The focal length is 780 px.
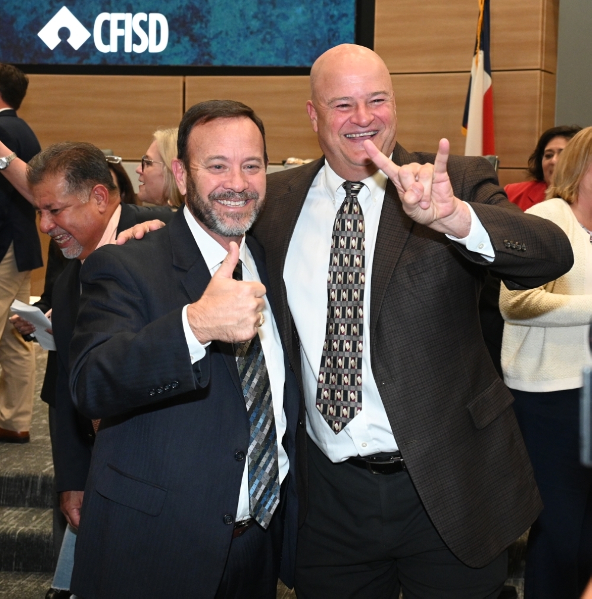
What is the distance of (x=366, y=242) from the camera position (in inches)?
73.2

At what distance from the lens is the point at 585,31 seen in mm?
5617

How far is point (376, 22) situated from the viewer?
5938 mm

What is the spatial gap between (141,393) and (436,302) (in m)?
0.70

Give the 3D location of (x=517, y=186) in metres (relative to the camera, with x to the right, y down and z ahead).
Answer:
(1.19, -0.61, 4.20)

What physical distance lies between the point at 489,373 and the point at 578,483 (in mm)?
894

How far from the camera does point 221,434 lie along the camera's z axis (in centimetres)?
162

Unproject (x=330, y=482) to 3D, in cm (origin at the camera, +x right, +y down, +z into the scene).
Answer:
(8, 45, 191)

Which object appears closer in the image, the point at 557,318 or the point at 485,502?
the point at 485,502

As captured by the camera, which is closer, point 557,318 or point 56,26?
point 557,318

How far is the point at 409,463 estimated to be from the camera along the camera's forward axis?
68.6 inches

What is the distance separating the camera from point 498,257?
63.0 inches

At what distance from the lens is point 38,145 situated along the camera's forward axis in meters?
4.02

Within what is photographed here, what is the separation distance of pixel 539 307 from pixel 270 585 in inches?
45.2

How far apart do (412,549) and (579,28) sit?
4.88 m

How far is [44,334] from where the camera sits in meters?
2.64

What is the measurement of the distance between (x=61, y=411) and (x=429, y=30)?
4.58 meters

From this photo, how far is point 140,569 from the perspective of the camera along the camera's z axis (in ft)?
5.27

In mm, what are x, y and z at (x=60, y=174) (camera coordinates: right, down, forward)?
(-689, -366, 2287)

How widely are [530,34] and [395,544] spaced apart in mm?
4649

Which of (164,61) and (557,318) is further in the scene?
(164,61)

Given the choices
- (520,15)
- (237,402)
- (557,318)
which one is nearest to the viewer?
(237,402)

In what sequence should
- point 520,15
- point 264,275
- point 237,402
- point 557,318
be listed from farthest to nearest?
point 520,15 > point 557,318 > point 264,275 > point 237,402
